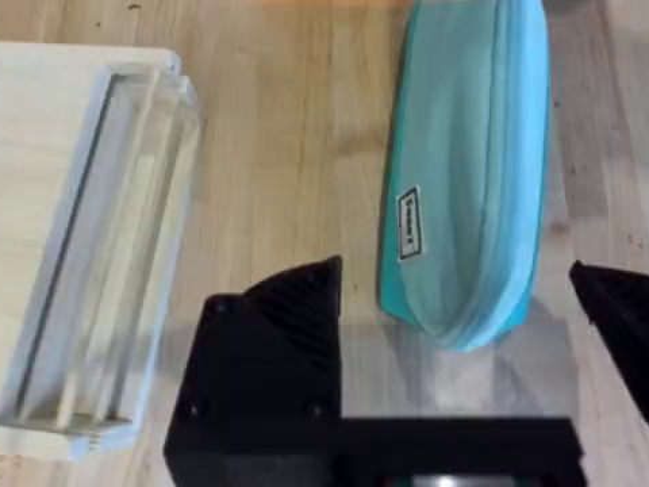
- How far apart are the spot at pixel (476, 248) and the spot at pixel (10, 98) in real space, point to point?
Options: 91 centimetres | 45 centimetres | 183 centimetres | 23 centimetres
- 23 centimetres
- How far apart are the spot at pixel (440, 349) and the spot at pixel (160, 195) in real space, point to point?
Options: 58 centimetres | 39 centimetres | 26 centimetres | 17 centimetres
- 17 centimetres
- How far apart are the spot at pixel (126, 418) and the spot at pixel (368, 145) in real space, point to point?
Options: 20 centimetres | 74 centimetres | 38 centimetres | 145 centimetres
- 20 centimetres
